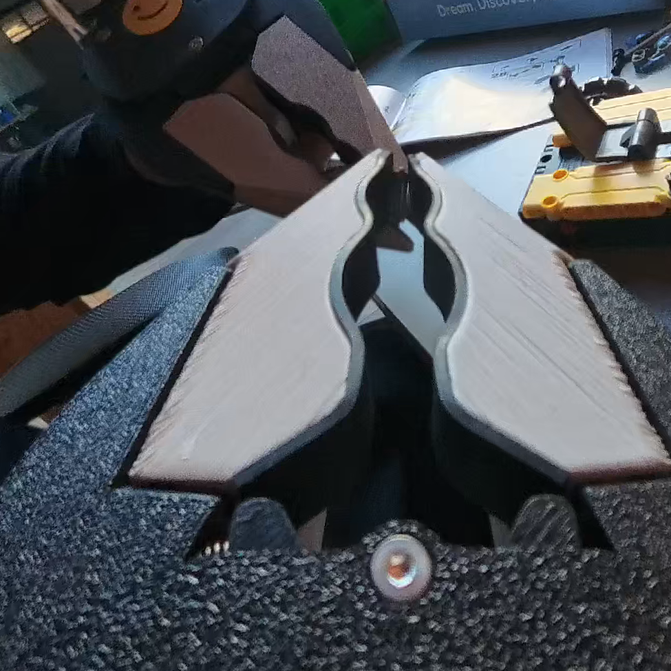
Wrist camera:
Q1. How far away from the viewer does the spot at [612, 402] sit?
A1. 2.8 in

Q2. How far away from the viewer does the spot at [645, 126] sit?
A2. 7.6 in

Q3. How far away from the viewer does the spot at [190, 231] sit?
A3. 14.9 in

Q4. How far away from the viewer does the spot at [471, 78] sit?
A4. 16.1 in

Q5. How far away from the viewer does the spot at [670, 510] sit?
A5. 2.4 in

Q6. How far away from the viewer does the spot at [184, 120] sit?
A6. 7.8 in

